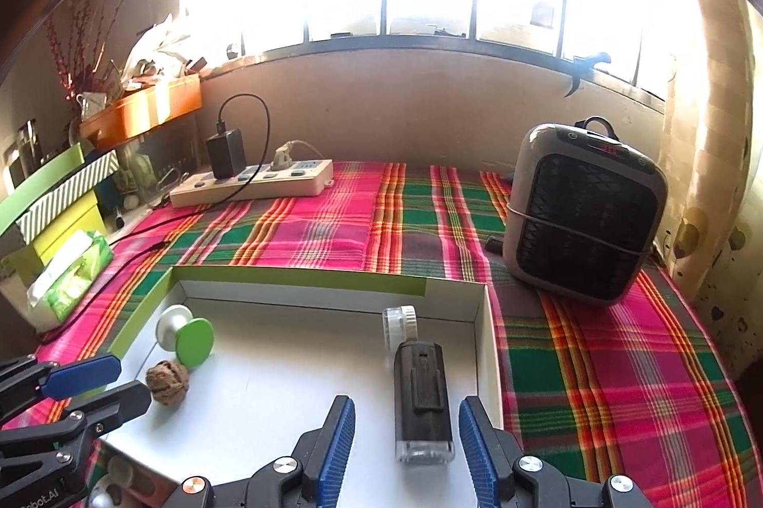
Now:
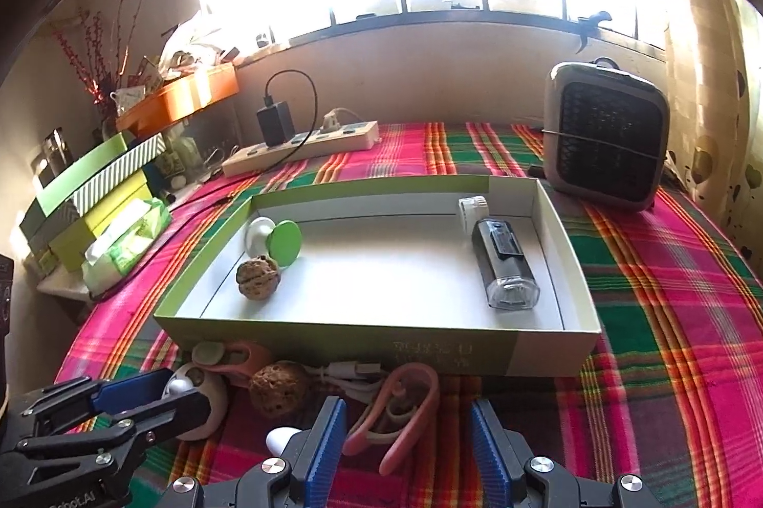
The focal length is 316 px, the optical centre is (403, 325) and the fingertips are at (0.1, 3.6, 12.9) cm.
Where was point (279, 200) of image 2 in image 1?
[201, 274]
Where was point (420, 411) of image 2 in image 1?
out of view
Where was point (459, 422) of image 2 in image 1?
out of view
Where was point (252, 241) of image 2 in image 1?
[163, 335]
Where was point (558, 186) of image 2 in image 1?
[516, 274]
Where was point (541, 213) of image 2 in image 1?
[482, 328]
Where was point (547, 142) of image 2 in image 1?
[510, 221]
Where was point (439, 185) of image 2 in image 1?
[368, 283]
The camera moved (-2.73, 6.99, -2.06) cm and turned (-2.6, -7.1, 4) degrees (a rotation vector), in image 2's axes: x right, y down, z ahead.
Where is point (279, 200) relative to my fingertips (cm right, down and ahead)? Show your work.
In image 1: (201, 274)
Lens distortion: too large to triangulate
Depth by eye ≈ 24.0 cm
Right of the camera ≈ -10.6 cm
Down from the camera ≈ -10.8 cm
Offset = (right, down, depth) - fingertips = (-10.6, -10.8, 24.0) - (0.1, 3.6, 12.9) = (-10.7, -14.4, 11.1) cm
Between the fingers? no
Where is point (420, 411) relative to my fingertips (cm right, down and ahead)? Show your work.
In image 1: out of view, so can't triangulate
Depth by eye ≈ 11.9 cm
Right of the camera = (x - centre x) · depth / focal length = (420 - 403) · 11.9 / 316 = 0.6 cm
Down from the camera = (y - centre y) · depth / focal length = (411 - 325) · 11.9 / 316 = 3.2 cm
Offset = (right, down, depth) - fingertips = (0.6, 3.2, 11.9) - (0.1, 3.6, 12.9) = (0.5, -0.4, -1.0) cm
Between the fingers? yes
